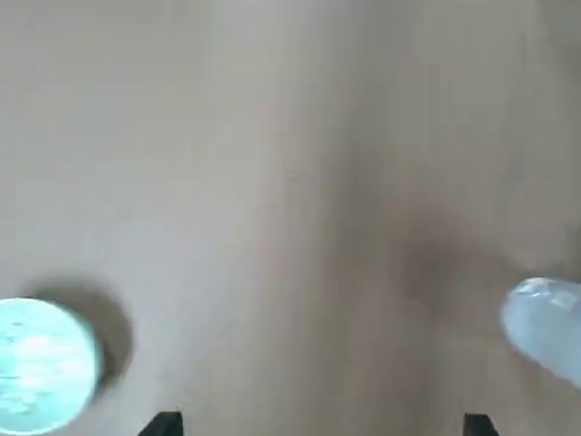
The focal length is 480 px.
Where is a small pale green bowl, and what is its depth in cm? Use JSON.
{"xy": [28, 357], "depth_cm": 49.0}
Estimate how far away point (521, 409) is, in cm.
54.2
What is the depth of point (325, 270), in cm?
51.9
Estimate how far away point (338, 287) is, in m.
0.521
